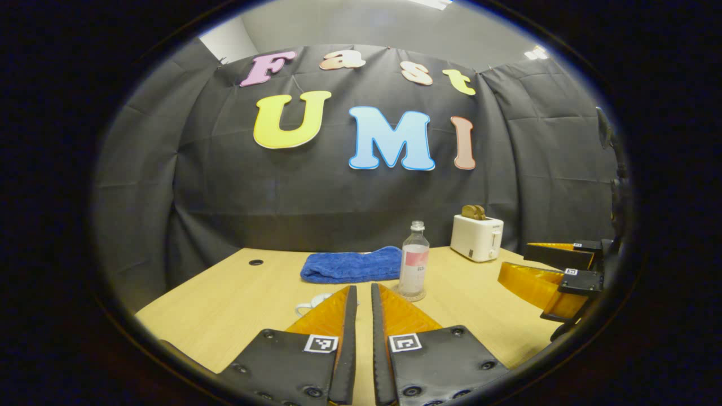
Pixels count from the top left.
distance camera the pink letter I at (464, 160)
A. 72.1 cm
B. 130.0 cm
A
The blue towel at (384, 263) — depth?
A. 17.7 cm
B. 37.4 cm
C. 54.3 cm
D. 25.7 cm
C
